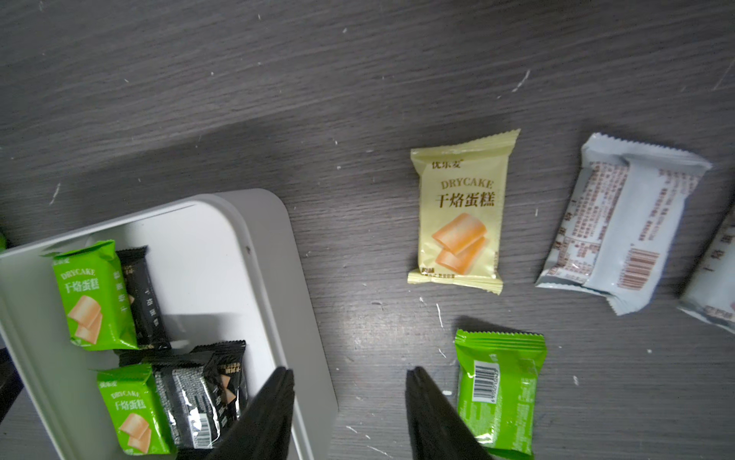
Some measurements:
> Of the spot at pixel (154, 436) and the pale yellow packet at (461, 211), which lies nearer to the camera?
the pale yellow packet at (461, 211)
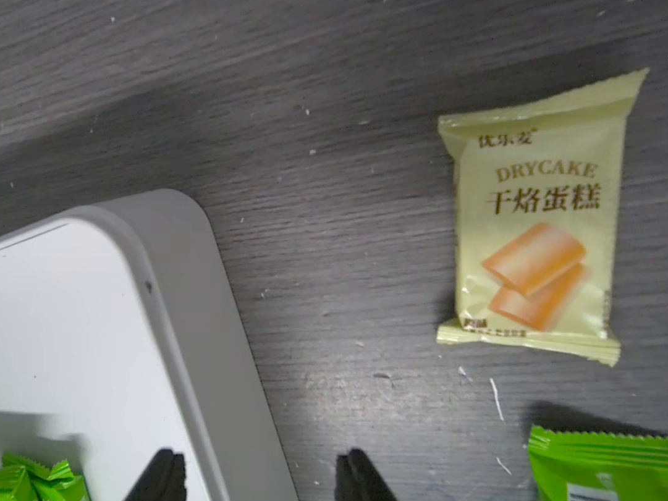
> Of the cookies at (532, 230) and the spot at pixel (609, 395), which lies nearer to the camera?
the cookies at (532, 230)
